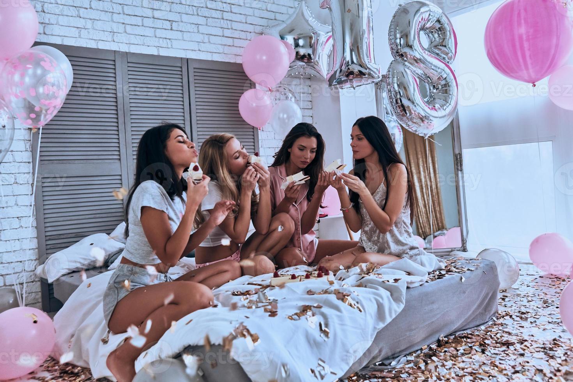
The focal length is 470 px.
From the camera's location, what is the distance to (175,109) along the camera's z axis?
4094 millimetres

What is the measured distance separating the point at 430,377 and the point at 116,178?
2.84 m

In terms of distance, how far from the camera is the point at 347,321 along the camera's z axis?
1.71 metres

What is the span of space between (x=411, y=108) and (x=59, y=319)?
236cm

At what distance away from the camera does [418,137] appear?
444 cm

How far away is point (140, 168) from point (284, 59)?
227 centimetres

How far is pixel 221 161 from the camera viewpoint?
249 centimetres

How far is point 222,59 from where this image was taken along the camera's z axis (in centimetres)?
436

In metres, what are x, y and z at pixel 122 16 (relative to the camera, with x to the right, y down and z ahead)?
(-1.32, -1.40, 3.82)

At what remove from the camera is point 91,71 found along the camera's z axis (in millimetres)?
3680

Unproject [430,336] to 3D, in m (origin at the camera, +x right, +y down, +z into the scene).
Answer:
(0.64, 0.65, 2.11)

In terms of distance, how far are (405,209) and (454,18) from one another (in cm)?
266

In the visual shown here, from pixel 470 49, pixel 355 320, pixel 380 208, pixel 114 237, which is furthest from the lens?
pixel 470 49

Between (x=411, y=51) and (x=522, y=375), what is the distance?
1.97 m

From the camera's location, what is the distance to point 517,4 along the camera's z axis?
291 cm

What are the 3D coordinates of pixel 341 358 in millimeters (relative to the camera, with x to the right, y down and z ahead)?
(193, 587, 1660)

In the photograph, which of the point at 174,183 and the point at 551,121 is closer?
the point at 174,183

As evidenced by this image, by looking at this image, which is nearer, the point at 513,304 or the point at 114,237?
the point at 513,304

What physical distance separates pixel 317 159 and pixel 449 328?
121cm

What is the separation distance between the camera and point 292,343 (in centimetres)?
155

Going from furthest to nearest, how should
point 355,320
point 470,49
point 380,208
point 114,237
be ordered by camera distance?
point 470,49 > point 114,237 > point 380,208 > point 355,320

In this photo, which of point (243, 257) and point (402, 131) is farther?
point (402, 131)

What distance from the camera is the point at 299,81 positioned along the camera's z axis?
4902 mm
